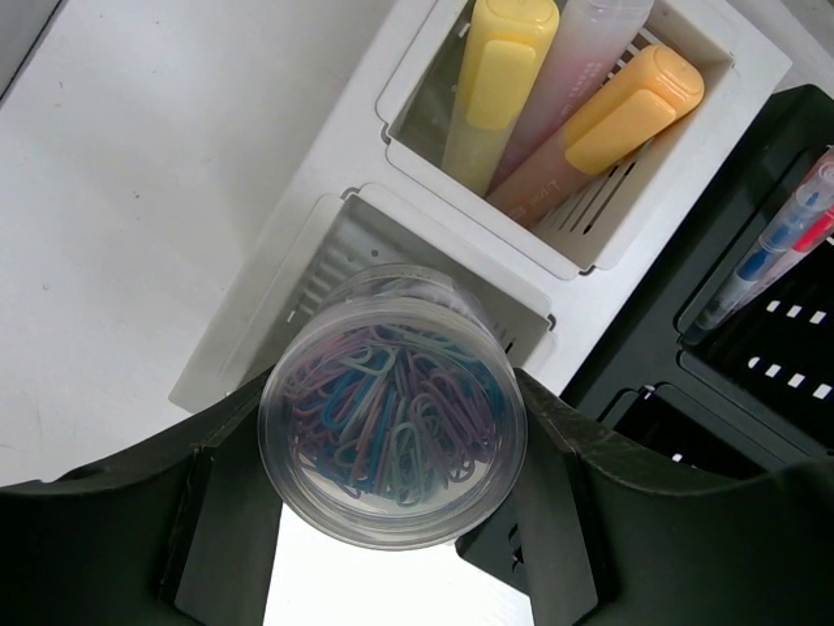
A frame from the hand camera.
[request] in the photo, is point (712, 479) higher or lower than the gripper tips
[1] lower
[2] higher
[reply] 1
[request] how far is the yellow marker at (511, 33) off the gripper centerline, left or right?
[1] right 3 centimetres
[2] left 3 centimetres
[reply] 1
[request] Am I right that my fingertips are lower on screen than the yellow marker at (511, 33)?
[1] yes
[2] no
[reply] 1
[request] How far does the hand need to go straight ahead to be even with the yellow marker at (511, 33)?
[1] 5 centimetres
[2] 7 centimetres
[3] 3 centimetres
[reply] 2
